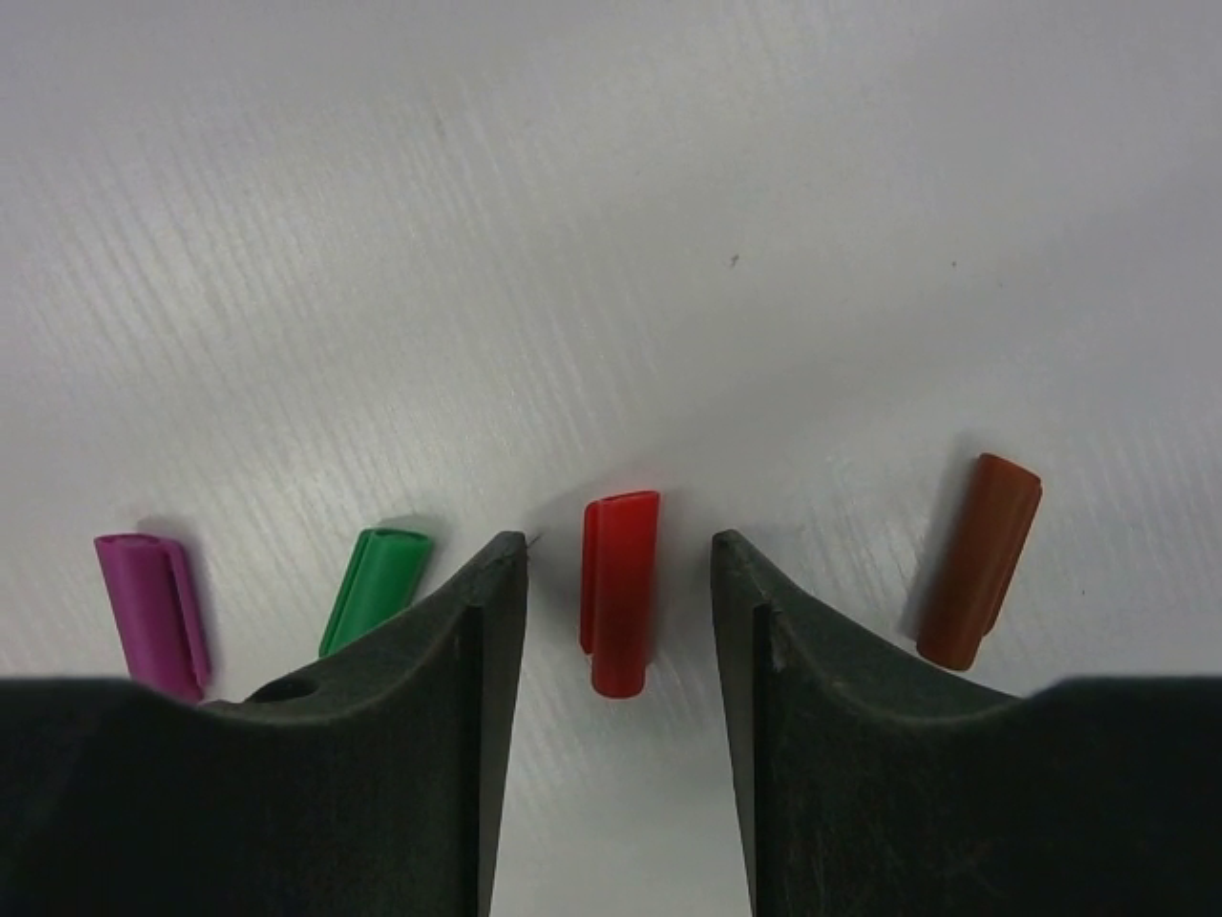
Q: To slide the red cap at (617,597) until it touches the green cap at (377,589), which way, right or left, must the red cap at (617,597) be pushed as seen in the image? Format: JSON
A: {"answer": "left"}
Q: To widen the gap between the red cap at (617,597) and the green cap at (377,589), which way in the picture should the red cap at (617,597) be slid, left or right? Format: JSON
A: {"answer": "right"}
